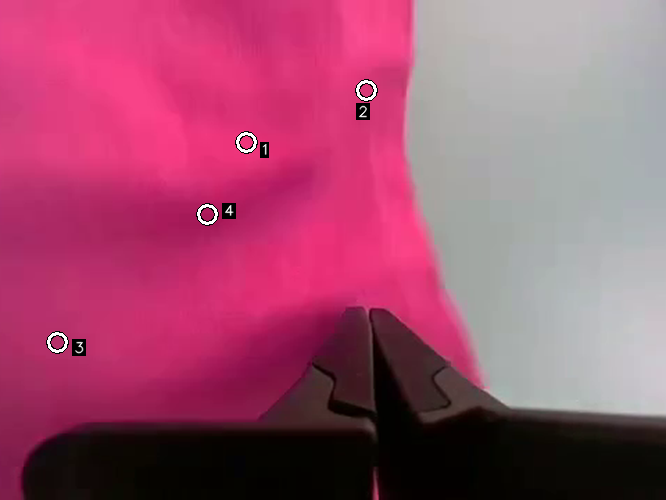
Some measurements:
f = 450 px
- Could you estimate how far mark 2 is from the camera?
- Approximately 14.1 cm.
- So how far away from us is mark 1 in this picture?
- Approximately 12.2 cm.
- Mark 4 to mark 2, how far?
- Approximately 6.5 cm.
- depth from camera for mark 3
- Approximately 9.6 cm.
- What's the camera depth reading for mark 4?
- Approximately 11.3 cm.
